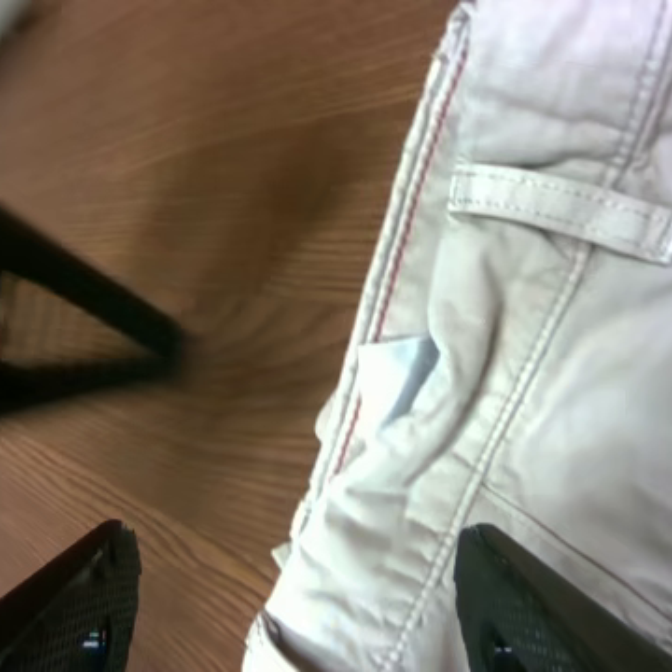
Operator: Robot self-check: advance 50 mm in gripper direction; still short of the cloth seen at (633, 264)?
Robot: Yes
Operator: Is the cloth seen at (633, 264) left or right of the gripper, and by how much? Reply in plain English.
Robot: The side-to-side move that centers the gripper on the cloth seen at (633, 264) is 10.4 cm to the right.
